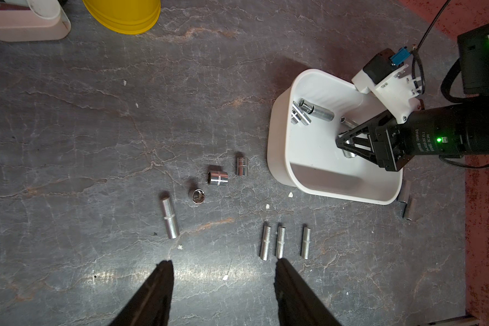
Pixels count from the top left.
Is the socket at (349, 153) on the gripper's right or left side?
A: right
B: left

A

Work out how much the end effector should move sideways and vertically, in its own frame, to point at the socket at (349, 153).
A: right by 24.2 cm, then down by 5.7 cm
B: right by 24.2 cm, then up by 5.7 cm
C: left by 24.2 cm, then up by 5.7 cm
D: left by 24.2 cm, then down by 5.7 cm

A

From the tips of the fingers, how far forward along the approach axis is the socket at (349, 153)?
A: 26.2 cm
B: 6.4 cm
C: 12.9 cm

A

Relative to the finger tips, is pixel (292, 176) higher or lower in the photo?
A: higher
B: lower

A

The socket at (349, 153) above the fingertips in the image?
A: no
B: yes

B

